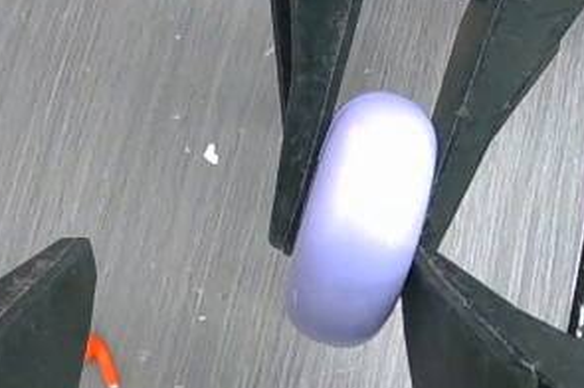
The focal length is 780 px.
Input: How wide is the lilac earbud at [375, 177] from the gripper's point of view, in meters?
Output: Probably around 0.020 m.
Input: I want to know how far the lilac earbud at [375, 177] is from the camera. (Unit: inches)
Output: 5.1 in from the camera.
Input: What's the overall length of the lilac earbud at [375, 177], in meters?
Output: Around 0.046 m, longest side.
